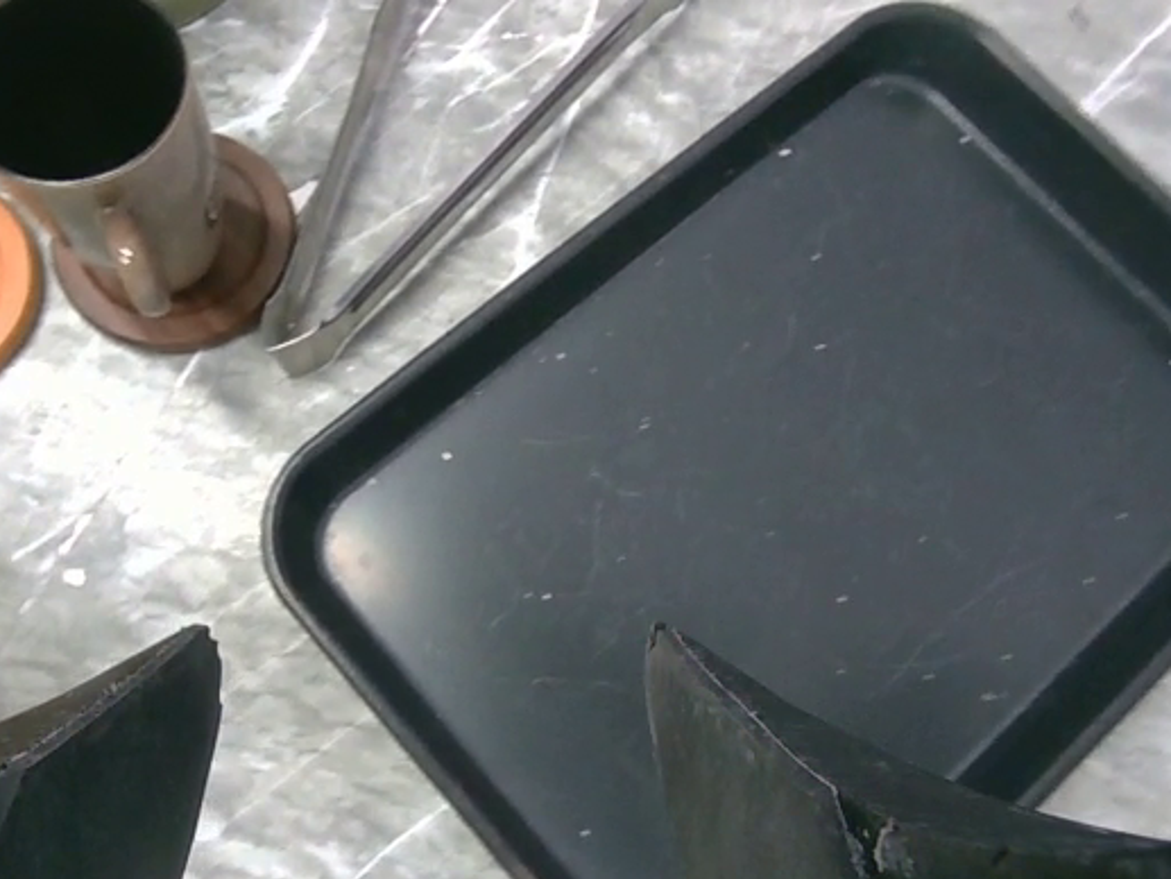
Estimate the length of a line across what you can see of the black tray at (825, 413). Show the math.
Physical span ≈ 23.8 cm
Edges: (590, 230), (1041, 797)
Apparent span = sqrt((1041 - 590)^2 + (797 - 230)^2) = 724 px
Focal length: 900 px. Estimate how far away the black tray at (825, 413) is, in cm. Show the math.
Depth = focal length * physical span / apparent span = 900 * 23.8 / 724 = 29.6 cm
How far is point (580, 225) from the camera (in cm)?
34.3
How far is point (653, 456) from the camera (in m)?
0.322
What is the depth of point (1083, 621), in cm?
31.4
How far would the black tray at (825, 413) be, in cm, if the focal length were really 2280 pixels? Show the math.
Depth = focal length * physical span / apparent span = 2280 * 23.8 / 724 = 75.0 cm
